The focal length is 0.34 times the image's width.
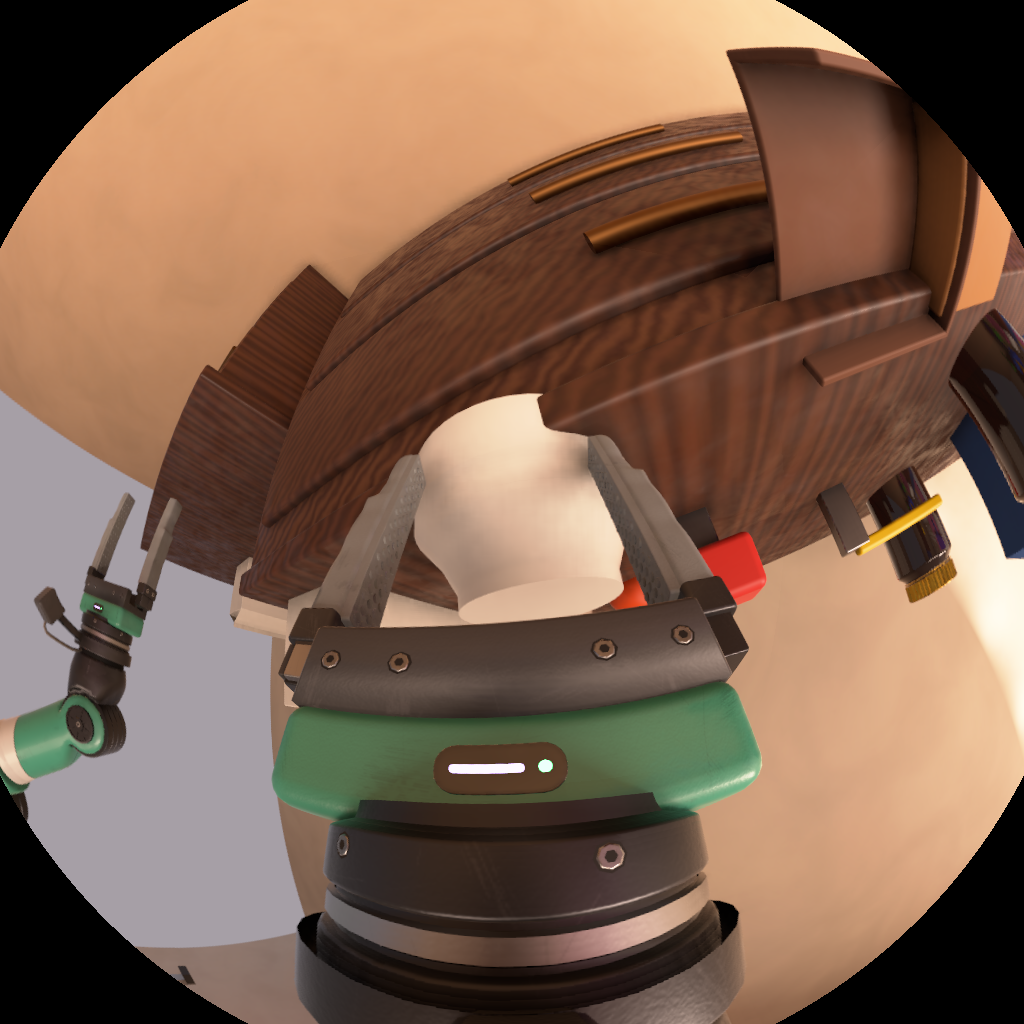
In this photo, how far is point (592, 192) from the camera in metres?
0.290

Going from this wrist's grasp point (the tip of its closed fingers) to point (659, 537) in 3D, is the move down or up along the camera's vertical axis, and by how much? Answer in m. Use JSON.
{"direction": "down", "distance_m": 0.033}

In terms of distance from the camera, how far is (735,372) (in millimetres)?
146

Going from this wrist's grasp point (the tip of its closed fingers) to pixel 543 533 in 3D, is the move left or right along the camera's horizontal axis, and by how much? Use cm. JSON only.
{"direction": "right", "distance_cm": 1.9}

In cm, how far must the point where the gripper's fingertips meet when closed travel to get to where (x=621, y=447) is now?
7.3

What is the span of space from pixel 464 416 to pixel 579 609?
14.4cm

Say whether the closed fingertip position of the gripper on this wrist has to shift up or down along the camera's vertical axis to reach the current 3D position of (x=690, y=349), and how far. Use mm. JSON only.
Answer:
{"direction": "up", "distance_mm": 58}

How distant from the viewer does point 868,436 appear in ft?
0.667

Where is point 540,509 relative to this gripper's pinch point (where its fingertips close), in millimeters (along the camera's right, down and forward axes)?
(17, 24, 1)

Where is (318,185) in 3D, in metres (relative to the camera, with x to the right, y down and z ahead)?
(-0.481, -0.812, 0.489)

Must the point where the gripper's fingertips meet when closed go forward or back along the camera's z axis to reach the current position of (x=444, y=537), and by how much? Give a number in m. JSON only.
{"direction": "forward", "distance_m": 0.020}

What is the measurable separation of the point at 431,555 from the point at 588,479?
0.345 ft

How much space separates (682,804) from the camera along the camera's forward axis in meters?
0.032

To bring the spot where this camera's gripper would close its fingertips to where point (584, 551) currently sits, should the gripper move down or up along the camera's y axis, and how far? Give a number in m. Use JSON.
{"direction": "down", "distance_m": 0.045}

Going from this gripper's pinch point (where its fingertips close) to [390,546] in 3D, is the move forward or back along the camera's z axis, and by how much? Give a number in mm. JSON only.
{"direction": "back", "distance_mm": 52}

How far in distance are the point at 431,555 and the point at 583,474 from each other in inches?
4.11

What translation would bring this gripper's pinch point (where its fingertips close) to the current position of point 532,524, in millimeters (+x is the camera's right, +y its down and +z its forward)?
(13, 31, 1)

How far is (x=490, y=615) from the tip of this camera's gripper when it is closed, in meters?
0.098

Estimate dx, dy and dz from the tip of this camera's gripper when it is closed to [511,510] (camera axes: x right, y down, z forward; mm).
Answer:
(3, 25, 1)

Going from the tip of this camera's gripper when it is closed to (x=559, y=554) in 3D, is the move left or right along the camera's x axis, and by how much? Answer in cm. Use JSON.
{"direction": "right", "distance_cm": 2.7}
